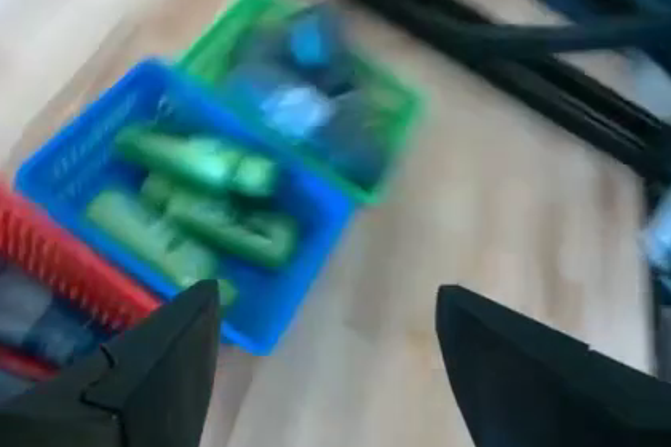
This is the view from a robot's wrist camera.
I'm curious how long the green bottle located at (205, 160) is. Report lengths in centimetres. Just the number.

9.8

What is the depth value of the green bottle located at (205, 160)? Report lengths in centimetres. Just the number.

30.7

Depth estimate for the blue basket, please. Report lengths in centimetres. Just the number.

28.1

